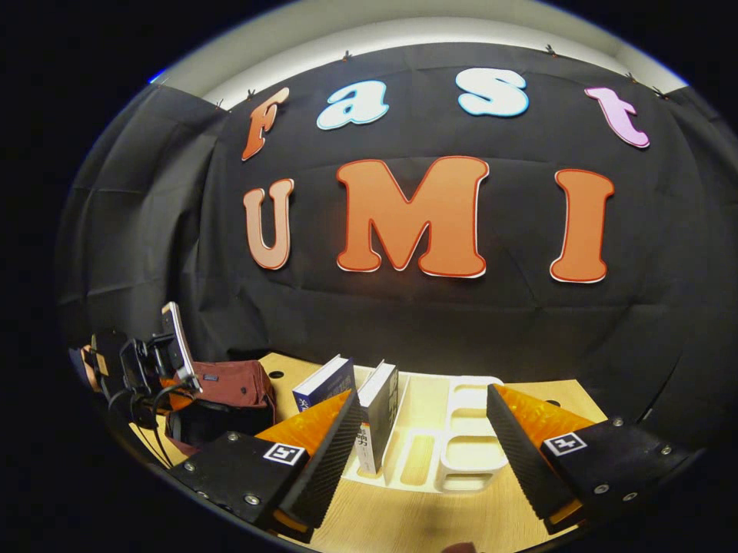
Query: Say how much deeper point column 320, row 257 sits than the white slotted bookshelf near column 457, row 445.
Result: The gap is 44 centimetres.
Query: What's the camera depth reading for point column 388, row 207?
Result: 57 centimetres, roughly.
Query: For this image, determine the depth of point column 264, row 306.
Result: Depth: 84 centimetres.
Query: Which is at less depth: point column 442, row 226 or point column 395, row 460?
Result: The nearer one is point column 395, row 460.
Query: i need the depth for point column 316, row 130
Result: Roughly 62 centimetres.
